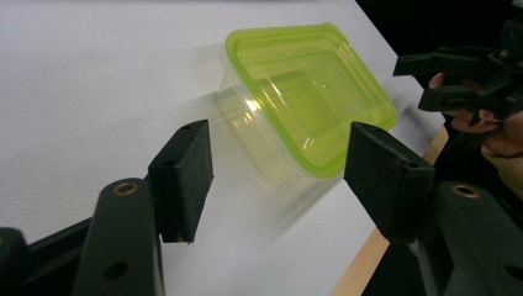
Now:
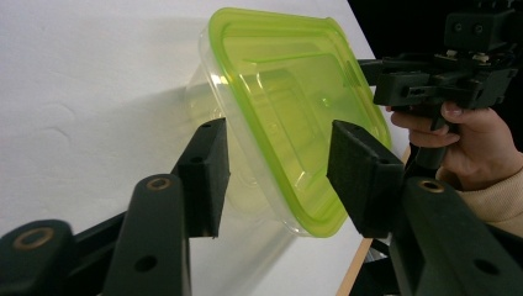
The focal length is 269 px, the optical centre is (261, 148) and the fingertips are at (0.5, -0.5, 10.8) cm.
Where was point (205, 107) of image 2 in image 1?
[233, 105]
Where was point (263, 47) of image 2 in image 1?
[270, 52]
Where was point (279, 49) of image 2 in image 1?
[283, 54]
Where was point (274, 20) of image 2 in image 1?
[275, 33]
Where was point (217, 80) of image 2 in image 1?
[238, 83]
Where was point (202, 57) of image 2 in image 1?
[225, 68]
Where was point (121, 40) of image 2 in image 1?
[173, 63]
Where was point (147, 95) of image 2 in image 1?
[192, 98]
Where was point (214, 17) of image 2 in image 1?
[228, 38]
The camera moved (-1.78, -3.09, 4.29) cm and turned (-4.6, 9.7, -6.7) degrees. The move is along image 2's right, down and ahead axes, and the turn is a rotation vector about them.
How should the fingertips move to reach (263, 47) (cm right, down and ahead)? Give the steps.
Same point in image 1: (270, 52)
Lens distortion: small
Without the rotation = (270, 52) rotated by (4.6, -9.7, 6.7) degrees = (237, 25)
Shift in x = 237 - 263 = -26 px
Pixels from centre = 237 - 261 = -24 px
Depth = (focal length × move right - pixels from centre × move ahead) / shift = (269 × (-1.78) - (-24) × 4.29) / (-26) = (-478.82 - (-102.96)) / (-26) = -375.86 / (-26) = 14.5 cm
Right of the camera = (x - centre x) × depth / focal length = (263 - 261) × 14.5 / 269 = 0.1 cm
Down from the camera = (y - centre y) × depth / focal length = (47 - 148) × 14.5 / 269 = -5.4 cm
Offset = (right, down, depth) - fingertips = (0.1, -5.4, 14.5) - (0.5, -0.5, 10.8) = (-0.4, -4.9, 3.7) cm
Between the fingers? no
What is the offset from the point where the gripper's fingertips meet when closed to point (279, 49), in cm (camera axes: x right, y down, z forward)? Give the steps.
Same point in image 1: (283, 54)
Lens distortion: small
Without the rotation = (283, 54) rotated by (4.6, -9.7, 6.7) degrees = (250, 30)
Shift in x = 250 - 279 = -29 px
Pixels from centre = 250 - 261 = -11 px
Depth = (focal length × move right - pixels from centre × move ahead) / shift = (269 × (-1.78) - (-11) × 4.29) / (-29) = (-478.82 - (-47.19)) / (-29) = -431.63 / (-29) = 14.9 cm
Right of the camera = (x - centre x) × depth / focal length = (279 - 261) × 14.9 / 269 = 1.0 cm
Down from the camera = (y - centre y) × depth / focal length = (49 - 148) × 14.9 / 269 = -5.5 cm
Offset = (right, down, depth) - fingertips = (1.0, -5.5, 14.9) - (0.5, -0.5, 10.8) = (0.5, -5.0, 4.1) cm
Between the fingers? no
